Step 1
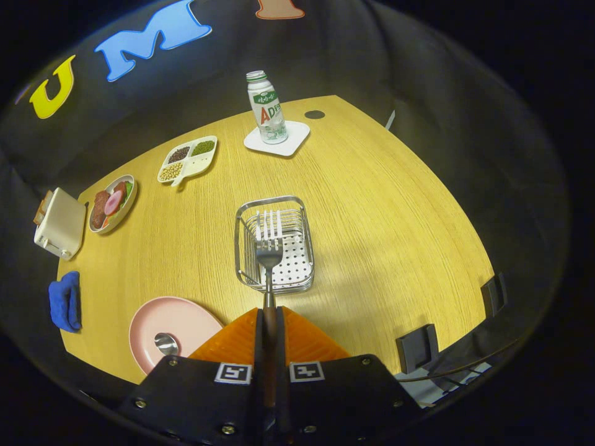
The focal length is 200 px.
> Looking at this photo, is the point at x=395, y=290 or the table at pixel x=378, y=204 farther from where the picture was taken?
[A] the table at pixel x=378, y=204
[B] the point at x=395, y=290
A
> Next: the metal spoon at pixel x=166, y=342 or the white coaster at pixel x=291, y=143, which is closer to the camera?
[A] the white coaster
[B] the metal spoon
B
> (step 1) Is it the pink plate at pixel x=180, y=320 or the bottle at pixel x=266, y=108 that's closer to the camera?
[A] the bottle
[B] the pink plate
B
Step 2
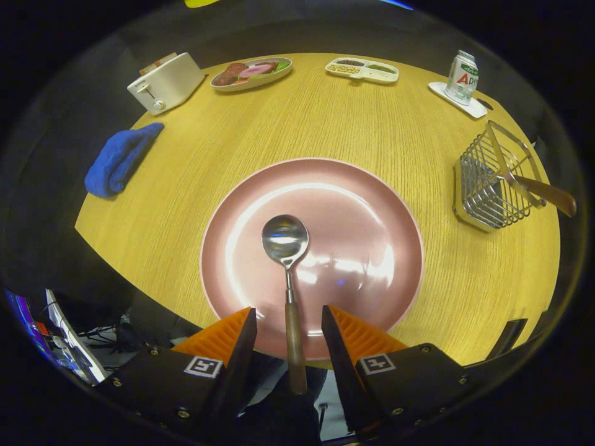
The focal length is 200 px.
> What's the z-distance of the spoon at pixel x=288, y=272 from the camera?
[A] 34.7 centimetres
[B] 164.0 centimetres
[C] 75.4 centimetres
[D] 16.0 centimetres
D
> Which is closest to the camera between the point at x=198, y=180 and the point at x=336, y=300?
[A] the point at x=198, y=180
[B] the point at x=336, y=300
B
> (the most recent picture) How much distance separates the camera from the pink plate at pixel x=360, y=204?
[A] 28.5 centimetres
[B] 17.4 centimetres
B
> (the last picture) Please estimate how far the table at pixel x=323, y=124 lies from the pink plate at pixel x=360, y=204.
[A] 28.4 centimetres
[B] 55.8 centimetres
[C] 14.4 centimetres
C
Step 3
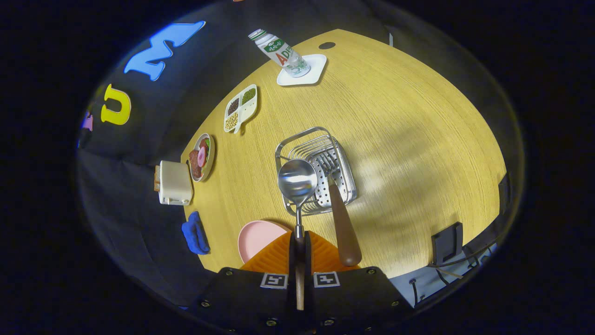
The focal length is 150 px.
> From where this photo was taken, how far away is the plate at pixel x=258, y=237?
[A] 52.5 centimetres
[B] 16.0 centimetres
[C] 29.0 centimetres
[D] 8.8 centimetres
C
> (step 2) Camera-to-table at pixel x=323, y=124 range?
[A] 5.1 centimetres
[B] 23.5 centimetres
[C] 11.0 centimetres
B
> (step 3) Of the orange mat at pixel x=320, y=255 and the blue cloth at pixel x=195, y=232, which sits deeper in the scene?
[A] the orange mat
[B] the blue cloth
B
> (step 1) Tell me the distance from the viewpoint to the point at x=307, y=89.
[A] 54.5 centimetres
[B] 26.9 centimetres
A
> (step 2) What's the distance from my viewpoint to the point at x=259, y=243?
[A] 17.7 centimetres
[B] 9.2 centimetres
A
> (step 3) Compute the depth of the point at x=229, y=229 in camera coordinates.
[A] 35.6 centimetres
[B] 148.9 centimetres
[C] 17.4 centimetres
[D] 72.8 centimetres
A
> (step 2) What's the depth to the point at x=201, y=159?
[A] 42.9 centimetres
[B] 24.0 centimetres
B
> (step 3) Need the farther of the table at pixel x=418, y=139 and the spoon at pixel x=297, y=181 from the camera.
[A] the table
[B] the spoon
A
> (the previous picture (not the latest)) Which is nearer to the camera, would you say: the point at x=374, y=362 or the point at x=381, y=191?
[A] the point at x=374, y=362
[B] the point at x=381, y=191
A
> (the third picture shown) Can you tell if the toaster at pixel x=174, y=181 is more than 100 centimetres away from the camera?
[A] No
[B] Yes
A
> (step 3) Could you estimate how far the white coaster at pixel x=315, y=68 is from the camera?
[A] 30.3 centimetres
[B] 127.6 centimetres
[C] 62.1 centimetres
A
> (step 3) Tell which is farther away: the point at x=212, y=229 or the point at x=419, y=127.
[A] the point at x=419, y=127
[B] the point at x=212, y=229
B
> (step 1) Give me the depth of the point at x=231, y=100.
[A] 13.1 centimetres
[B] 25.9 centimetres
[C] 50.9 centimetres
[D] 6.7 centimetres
C
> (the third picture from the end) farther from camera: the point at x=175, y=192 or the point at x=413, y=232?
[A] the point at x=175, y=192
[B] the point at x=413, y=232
A
